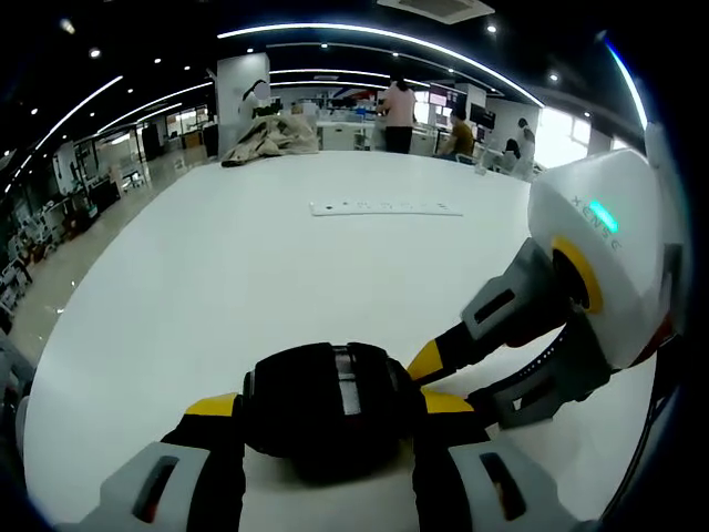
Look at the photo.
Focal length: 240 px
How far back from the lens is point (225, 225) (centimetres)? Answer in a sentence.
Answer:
Along the camera's viewing axis, point (225, 225) is 34.3 centimeters out.
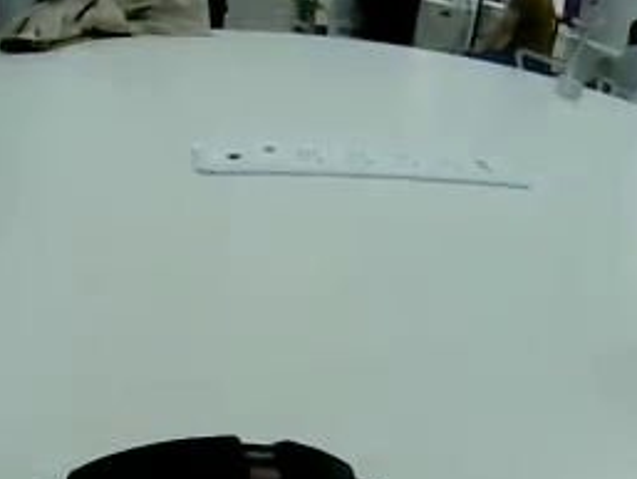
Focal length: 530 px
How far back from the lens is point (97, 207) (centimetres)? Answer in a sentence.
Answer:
Along the camera's viewing axis, point (97, 207) is 31.7 centimeters out.
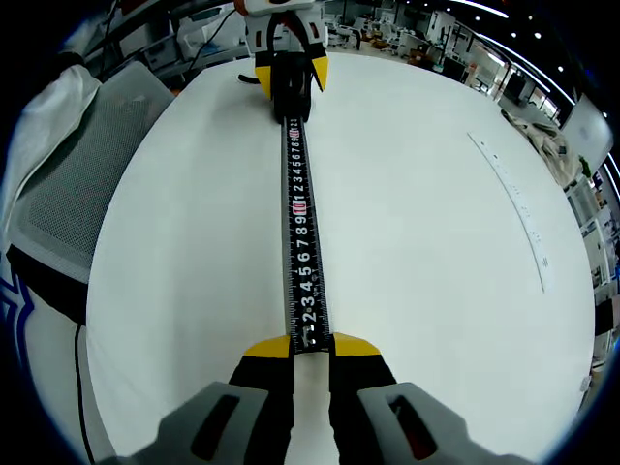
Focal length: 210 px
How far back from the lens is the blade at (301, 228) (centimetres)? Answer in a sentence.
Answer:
Along the camera's viewing axis, the blade at (301, 228) is 14.8 centimeters out.
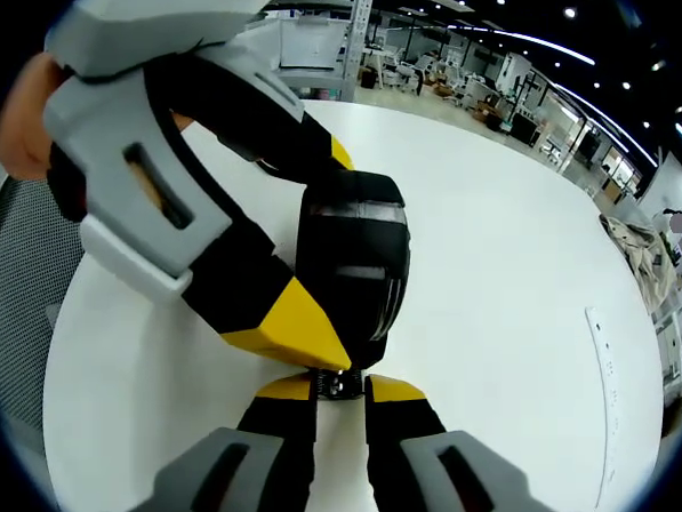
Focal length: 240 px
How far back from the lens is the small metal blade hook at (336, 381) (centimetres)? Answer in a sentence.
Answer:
Along the camera's viewing axis, the small metal blade hook at (336, 381) is 11.1 centimeters out.
